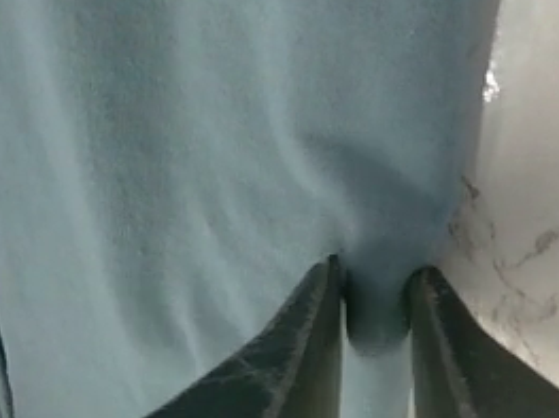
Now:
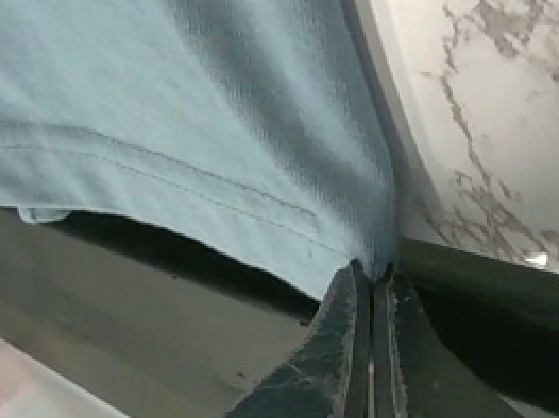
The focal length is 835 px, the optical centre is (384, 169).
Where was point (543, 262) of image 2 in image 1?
out of view
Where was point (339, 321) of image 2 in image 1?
on the gripper
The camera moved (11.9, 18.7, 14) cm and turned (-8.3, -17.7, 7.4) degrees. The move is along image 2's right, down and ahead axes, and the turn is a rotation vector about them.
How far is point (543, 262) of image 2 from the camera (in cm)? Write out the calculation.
In image 1: out of view, so can't triangulate
Estimated depth ≈ 13.1 cm
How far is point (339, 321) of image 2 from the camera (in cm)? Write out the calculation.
In image 1: it moves with the camera, so can't triangulate
Estimated depth ≈ 11.3 cm
